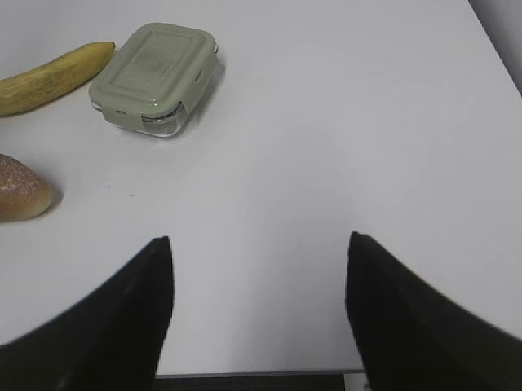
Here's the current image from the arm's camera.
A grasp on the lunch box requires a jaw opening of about 11 cm.
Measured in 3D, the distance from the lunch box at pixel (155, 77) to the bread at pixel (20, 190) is 17 cm.
